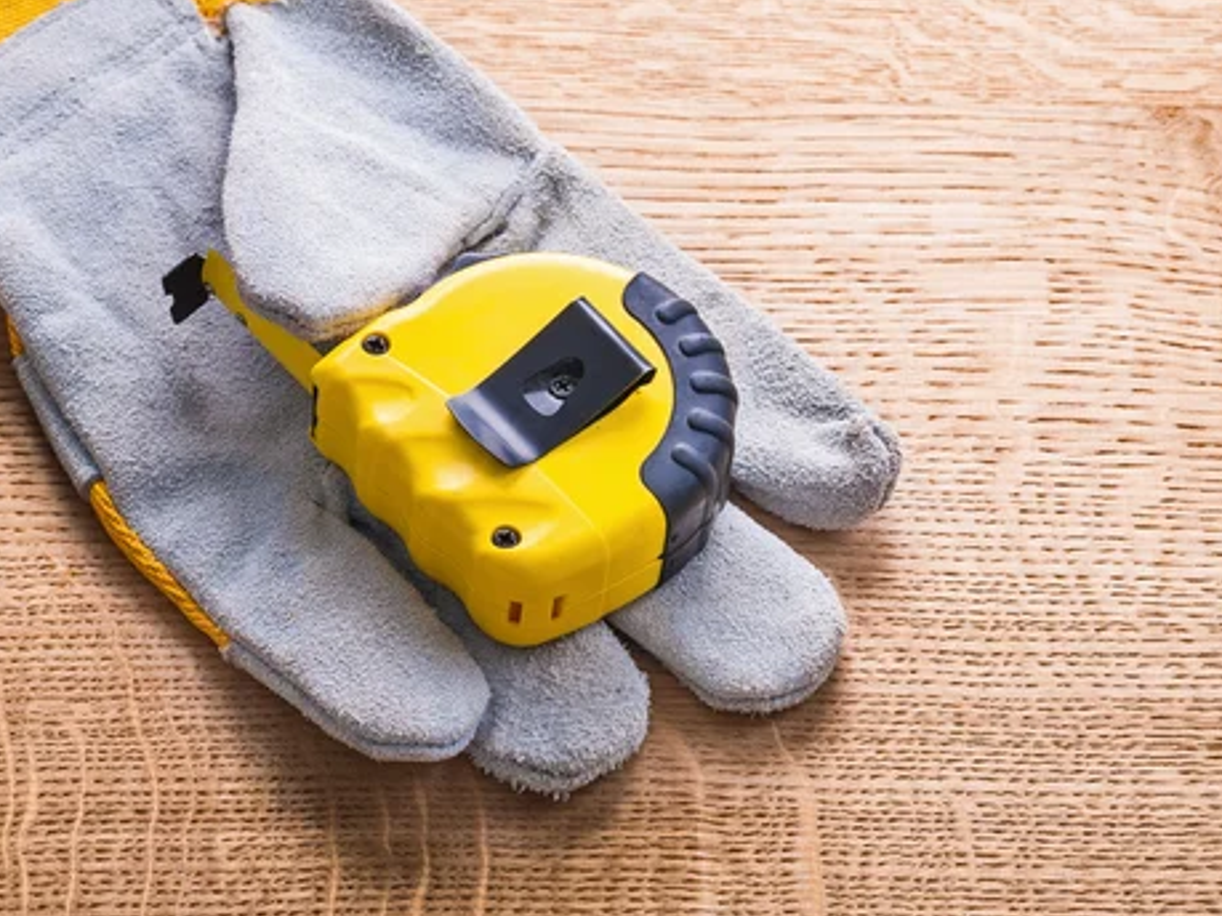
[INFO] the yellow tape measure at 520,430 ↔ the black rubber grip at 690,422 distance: 3.2 centimetres
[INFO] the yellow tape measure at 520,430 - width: 6.8 centimetres
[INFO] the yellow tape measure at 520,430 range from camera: 51.8 centimetres
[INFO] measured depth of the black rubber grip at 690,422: 52.2 centimetres
